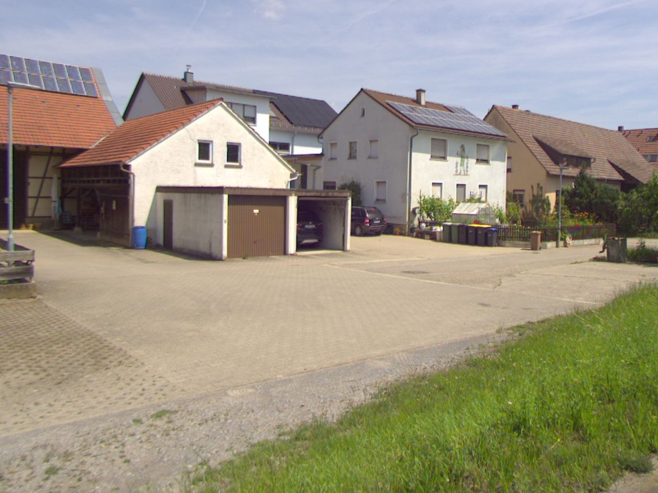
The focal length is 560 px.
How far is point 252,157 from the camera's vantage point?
27.1 metres

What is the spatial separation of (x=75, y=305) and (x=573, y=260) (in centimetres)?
1819

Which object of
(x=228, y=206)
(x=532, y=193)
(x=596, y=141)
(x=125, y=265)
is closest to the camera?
(x=125, y=265)

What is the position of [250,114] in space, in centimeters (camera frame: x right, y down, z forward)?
(-570, -925, 4028)

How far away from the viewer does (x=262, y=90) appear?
46060 mm

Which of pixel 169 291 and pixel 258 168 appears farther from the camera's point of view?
pixel 258 168

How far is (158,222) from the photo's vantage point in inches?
955

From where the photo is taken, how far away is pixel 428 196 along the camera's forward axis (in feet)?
115

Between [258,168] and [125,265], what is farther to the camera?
[258,168]

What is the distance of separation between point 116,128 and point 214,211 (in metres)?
17.2

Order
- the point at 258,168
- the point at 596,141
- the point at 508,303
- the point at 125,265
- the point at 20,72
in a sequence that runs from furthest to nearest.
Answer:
1. the point at 596,141
2. the point at 20,72
3. the point at 258,168
4. the point at 125,265
5. the point at 508,303

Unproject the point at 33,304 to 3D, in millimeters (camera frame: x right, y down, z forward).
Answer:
(-5544, 1039, 10868)

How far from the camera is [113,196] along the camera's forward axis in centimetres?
2526

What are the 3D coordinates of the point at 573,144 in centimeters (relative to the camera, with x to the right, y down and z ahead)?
(2236, -898, 4939)

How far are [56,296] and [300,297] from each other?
5072mm

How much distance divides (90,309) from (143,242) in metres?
13.6

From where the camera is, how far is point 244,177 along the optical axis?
2693 cm

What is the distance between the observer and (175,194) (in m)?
22.8

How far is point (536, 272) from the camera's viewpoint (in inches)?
681

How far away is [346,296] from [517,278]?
6.26 meters

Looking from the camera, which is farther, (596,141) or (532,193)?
(596,141)

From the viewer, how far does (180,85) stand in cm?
4105

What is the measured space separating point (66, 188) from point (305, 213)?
17658 mm
